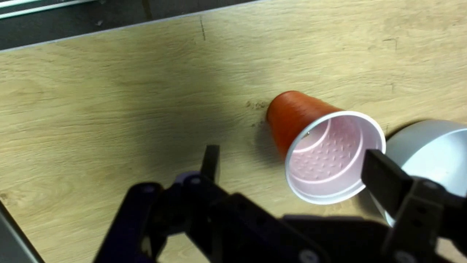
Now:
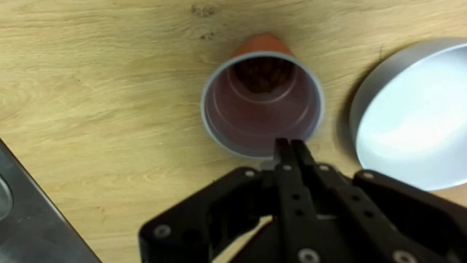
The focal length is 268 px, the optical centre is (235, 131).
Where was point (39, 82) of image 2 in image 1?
[88, 173]
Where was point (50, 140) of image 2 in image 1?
[84, 230]
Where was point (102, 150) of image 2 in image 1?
hidden
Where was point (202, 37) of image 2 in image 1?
[252, 125]
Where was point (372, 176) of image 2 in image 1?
on the gripper
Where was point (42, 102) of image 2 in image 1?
[85, 193]
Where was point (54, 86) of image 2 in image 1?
[103, 176]
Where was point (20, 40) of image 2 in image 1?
[78, 136]
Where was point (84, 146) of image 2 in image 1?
hidden
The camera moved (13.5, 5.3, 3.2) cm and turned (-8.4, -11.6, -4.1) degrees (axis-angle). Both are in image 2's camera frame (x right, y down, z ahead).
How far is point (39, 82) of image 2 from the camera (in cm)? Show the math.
Match in image 1: (88, 173)
Lens distortion: small
With the camera's turn undone = (88, 173) rotated by (8.4, 11.6, 4.1) degrees = (152, 124)
Shift in x = 152 - 39 = 113 px
Pixels from centre = 152 - 235 = -83 px
Depth = (focal length × move right - pixels from centre × move ahead) / shift = (268 × 13.5 - (-83) × 3.2) / 113 = (3618 - (-265.6)) / 113 = 3883.6 / 113 = 34.4 cm
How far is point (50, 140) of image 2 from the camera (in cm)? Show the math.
Match in image 1: (84, 230)
Lens distortion: small
With the camera's turn undone = (84, 230) rotated by (8.4, 11.6, 4.1) degrees = (149, 173)
Shift in x = 149 - 50 = 99 px
Pixels from centre = 149 - 235 = -86 px
Depth = (focal length × move right - pixels from centre × move ahead) / shift = (268 × 13.5 - (-86) × 3.2) / 99 = (3618 - (-275.2)) / 99 = 3893.2 / 99 = 39.3 cm
